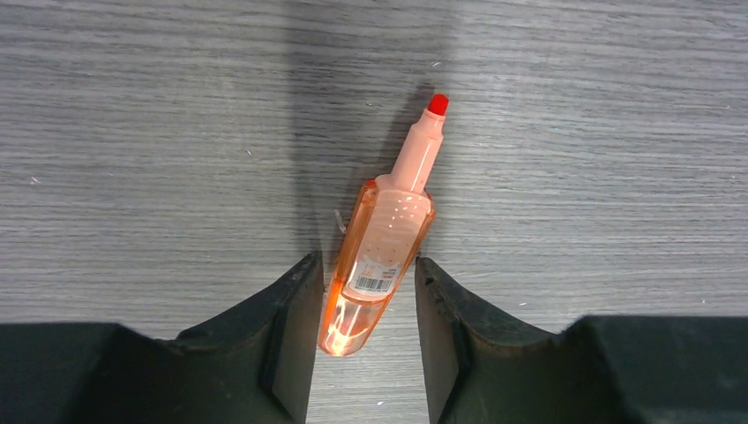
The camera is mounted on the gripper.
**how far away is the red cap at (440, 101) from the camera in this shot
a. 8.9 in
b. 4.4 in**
b

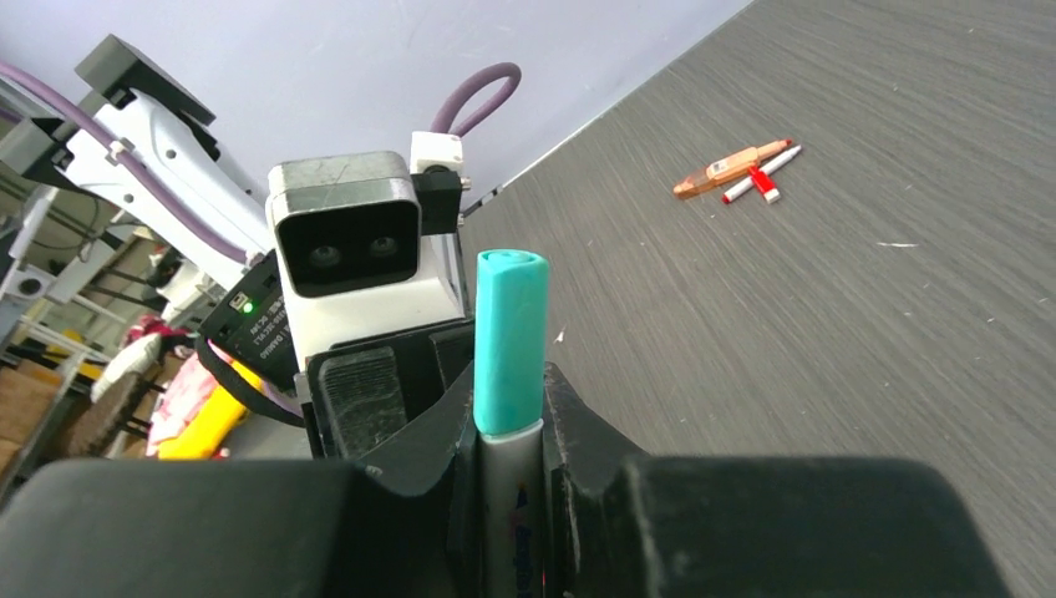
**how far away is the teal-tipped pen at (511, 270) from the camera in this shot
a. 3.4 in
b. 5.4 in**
a

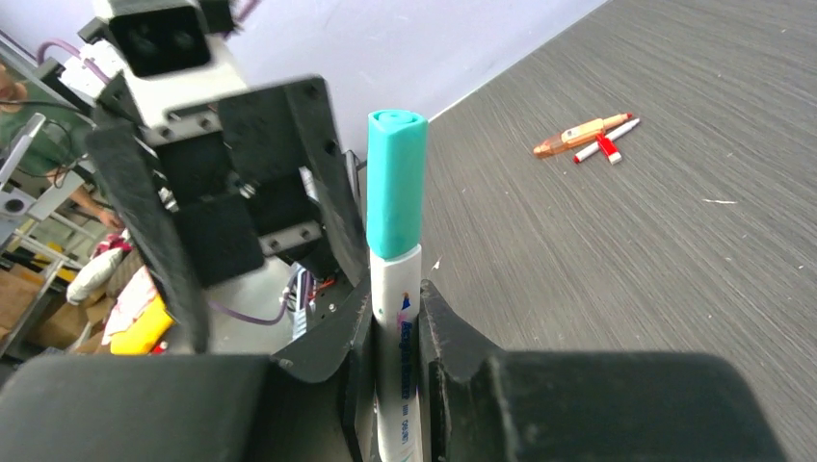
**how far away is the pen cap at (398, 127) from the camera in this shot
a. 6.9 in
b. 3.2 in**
b

